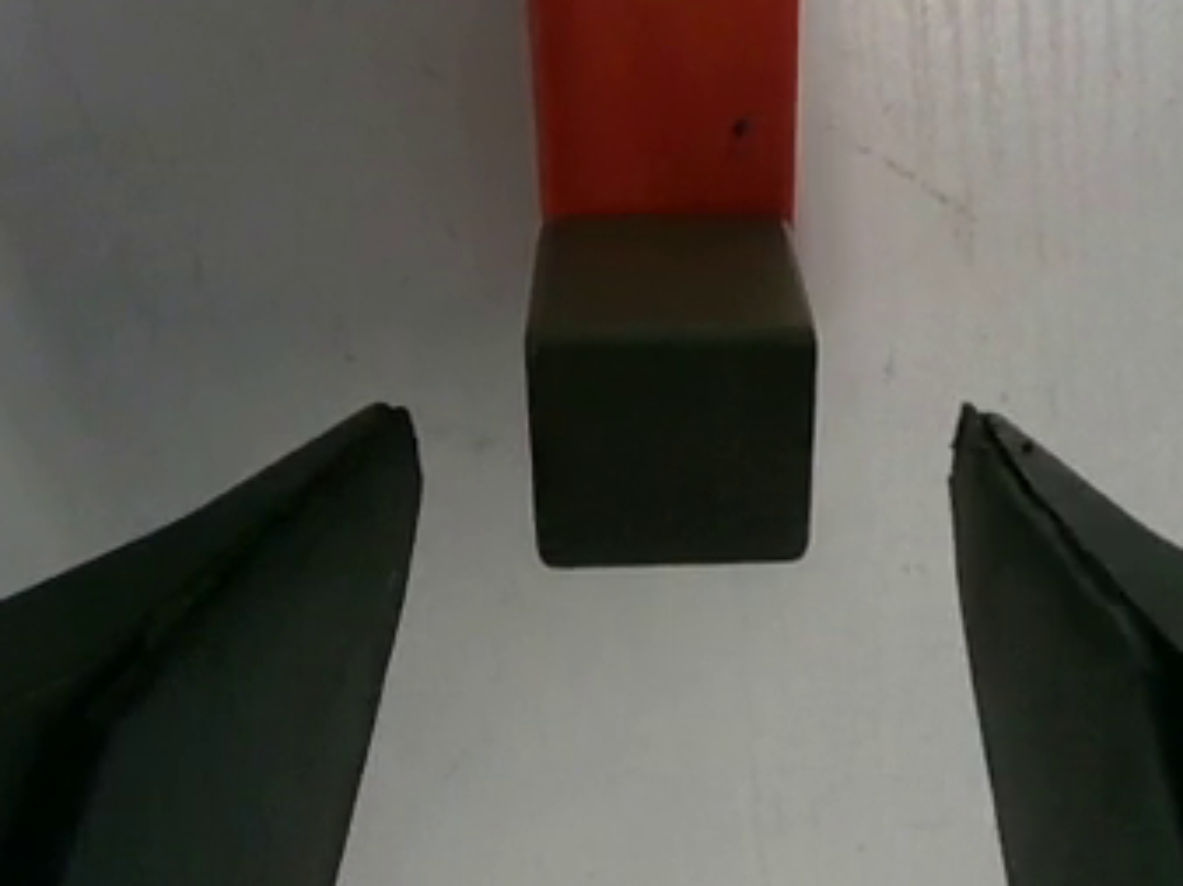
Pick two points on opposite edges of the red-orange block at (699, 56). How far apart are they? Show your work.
Actual size ≈ 2.9 cm
Edges: (533, 56), (796, 56)
Size in pixels = 796 - 533 = 263 px
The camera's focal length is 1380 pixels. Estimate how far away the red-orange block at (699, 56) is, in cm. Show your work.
Depth = focal length × actual size / size in pixels = 1380 × 2.9 / 263 = 15.2 cm
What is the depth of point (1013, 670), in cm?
12.2
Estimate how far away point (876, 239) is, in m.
0.197
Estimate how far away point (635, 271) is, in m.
0.146
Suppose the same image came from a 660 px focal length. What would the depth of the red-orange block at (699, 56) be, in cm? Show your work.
Depth = focal length × actual size / size in pixels = 660 × 2.9 / 263 = 7.3 cm
